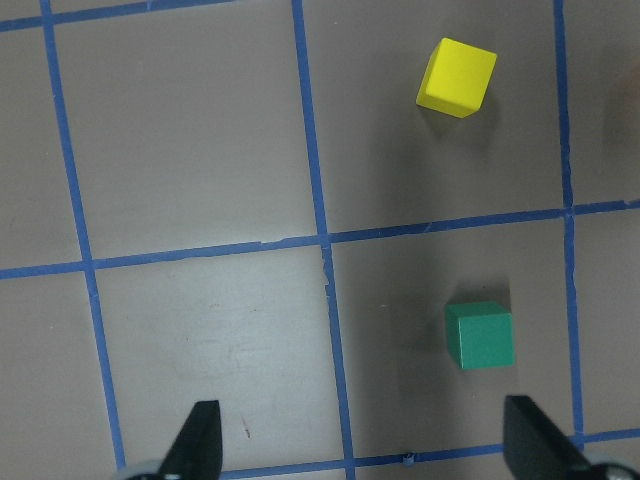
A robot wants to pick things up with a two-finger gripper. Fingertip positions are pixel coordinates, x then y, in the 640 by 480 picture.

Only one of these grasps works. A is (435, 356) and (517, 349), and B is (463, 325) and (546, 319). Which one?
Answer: A

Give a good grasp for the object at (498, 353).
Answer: [[474, 289], [478, 371]]

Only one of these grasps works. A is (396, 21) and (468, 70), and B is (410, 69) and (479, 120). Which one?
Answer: B

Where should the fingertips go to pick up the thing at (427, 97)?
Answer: [[414, 70], [488, 95]]

